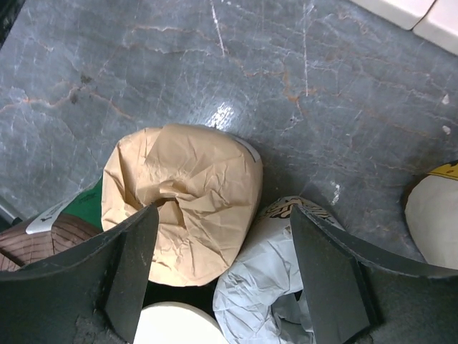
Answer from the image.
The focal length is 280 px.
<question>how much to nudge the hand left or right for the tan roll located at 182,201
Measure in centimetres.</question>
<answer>The side offset from the fingertips to the tan roll located at 182,201 works out to 2.4 cm left.</answer>
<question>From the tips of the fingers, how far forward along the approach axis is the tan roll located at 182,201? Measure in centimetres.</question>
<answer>Ignoring sideways offset, the tan roll located at 182,201 is ahead of the fingertips along the gripper's pointing direction by 1.2 cm.</answer>
